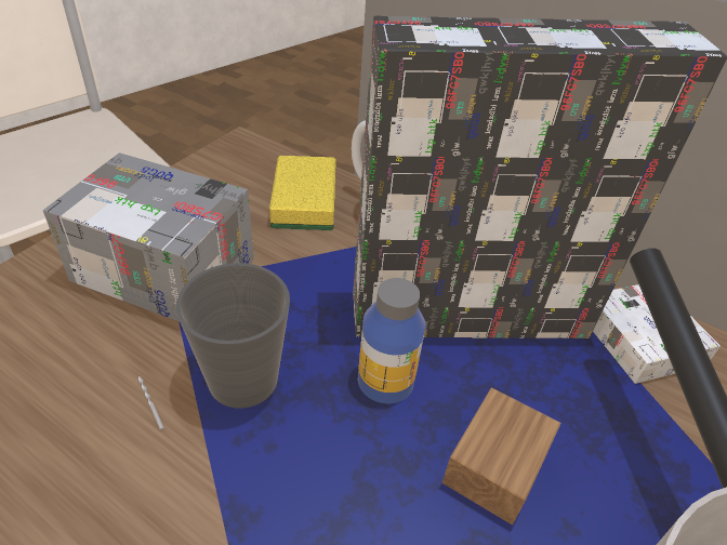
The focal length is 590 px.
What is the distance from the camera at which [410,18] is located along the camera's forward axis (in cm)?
38.9

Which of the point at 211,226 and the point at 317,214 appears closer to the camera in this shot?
the point at 211,226

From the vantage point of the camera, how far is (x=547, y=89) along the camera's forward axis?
37.5cm

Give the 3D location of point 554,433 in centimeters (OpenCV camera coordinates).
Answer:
(13.3, 11.2, 42.4)

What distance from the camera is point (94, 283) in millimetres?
537

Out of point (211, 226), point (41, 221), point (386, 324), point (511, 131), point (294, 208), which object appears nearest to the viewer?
point (511, 131)

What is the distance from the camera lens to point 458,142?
0.396 m

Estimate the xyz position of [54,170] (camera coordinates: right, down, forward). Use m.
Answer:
(-0.729, -0.241, 1.362)

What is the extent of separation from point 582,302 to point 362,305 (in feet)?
0.602

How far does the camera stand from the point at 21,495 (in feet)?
1.306

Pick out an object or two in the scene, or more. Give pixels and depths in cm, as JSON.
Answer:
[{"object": "bottle", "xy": [391, 342], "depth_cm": 42.7}, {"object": "box", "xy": [148, 230], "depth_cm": 48.2}, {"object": "block", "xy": [501, 454], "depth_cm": 40.9}, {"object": "cup", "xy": [234, 316], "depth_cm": 47.5}]

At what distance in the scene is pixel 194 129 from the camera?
7.947 feet

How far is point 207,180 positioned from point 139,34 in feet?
7.626

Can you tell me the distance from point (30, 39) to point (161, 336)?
4.036ft

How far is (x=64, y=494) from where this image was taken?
40.1cm

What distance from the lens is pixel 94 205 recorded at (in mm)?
501

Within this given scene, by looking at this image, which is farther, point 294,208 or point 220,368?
point 294,208

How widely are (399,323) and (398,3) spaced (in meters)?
0.652
